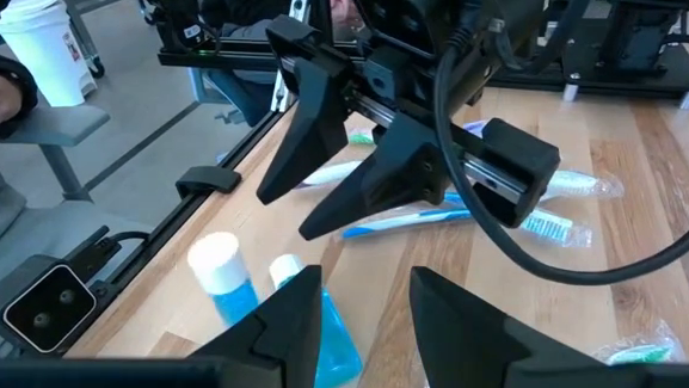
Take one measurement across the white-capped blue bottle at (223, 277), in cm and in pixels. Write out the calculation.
Actual span ≈ 2.2 cm
Opposite edges: (205, 288), (245, 266)
Span in the image = √((245 - 205)² + (288 - 266)²) = 46 px
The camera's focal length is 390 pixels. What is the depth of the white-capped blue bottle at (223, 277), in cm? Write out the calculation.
Depth = focal length · actual span / span in the image = 390 · 2.2 / 46 = 18.7 cm
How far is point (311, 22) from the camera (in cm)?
49.3
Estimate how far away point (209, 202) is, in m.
0.352
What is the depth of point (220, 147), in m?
2.023
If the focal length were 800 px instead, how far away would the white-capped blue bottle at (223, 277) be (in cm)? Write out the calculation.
Depth = focal length · actual span / span in the image = 800 · 2.2 / 46 = 38.3 cm
